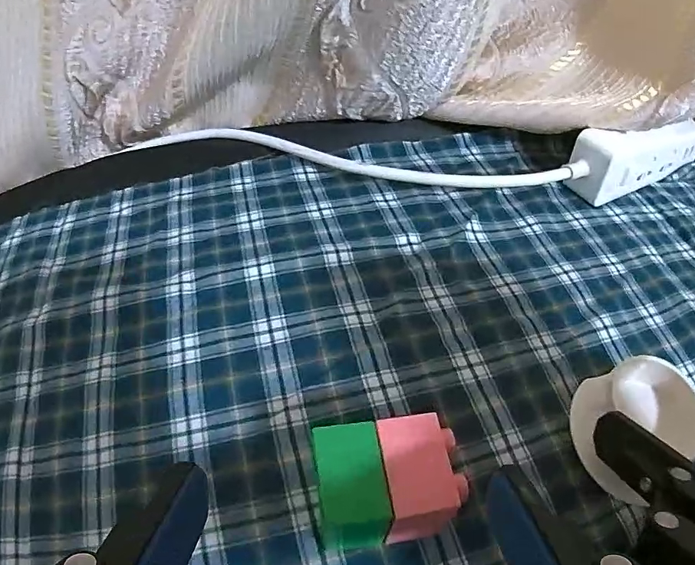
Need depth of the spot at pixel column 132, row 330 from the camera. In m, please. about 0.19m
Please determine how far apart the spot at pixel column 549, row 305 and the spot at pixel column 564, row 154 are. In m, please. about 0.16m
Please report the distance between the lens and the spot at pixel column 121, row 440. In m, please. about 0.16m
